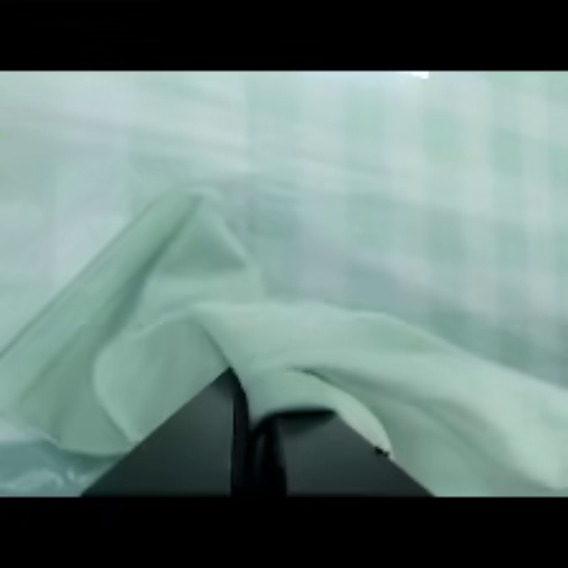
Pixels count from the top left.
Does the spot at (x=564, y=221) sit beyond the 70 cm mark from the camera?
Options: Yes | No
No
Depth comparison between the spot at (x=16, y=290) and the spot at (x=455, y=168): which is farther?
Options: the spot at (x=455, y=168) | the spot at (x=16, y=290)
the spot at (x=455, y=168)
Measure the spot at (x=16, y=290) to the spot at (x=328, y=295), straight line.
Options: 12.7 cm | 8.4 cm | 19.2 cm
19.2 cm
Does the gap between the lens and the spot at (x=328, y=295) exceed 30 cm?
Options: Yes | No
Yes
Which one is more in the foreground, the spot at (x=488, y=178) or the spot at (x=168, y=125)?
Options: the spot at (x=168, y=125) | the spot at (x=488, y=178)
the spot at (x=168, y=125)
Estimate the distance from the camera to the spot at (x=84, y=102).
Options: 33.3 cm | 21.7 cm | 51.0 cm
33.3 cm
